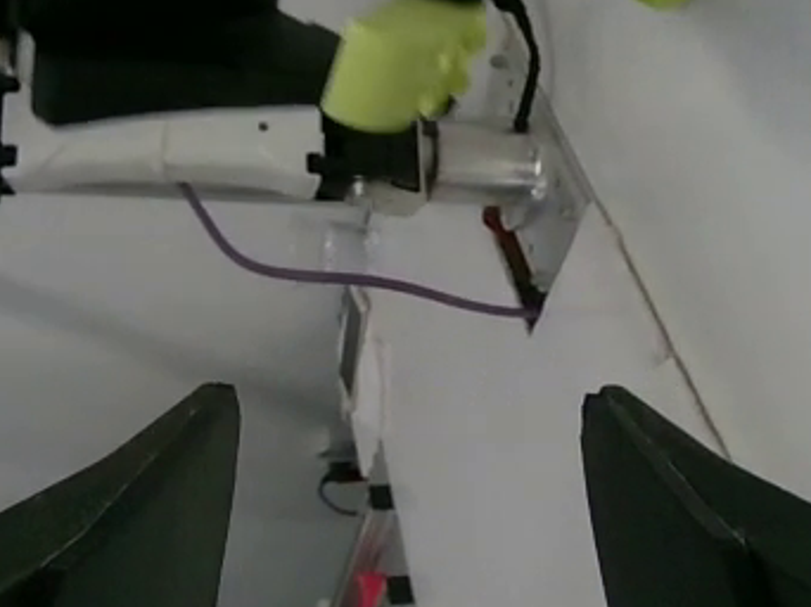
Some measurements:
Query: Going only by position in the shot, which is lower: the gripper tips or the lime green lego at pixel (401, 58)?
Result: the gripper tips
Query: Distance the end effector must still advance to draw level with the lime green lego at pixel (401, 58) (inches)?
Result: 5.0
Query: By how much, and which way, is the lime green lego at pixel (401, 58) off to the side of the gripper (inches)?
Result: left 0.1
